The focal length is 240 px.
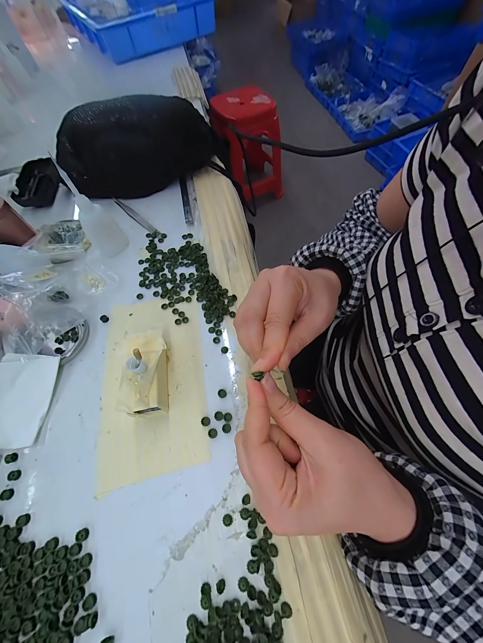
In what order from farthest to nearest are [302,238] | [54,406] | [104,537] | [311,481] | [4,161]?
[302,238] → [4,161] → [54,406] → [104,537] → [311,481]

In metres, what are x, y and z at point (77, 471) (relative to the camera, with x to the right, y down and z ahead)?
(-0.154, 0.141, 0.224)

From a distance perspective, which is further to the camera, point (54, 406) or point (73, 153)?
point (73, 153)

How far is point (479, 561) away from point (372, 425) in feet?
0.52

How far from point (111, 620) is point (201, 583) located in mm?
70

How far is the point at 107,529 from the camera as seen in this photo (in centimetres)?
20.4

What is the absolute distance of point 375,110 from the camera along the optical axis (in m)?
1.82

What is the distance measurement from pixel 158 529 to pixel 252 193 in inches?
61.80

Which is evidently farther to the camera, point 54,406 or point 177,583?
point 54,406

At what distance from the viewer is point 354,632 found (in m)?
0.17

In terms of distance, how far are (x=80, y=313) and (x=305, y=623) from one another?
356mm

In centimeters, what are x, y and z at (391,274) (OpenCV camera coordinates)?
(13.5, -4.2, 21.6)

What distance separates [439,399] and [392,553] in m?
0.10

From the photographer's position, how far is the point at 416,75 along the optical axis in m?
1.65

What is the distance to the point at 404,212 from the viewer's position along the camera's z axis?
28.0cm

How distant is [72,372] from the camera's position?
0.27 metres

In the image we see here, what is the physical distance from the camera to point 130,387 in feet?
0.73

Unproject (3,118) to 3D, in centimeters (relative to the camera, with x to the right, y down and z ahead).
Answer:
(-52.6, -44.9, 52.9)

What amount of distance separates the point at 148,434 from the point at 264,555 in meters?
0.14

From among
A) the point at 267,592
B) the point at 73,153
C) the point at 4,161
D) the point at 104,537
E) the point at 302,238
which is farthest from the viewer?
the point at 302,238

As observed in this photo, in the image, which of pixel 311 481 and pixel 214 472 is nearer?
pixel 311 481

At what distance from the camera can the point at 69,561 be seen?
191 millimetres

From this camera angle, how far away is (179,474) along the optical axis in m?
0.22
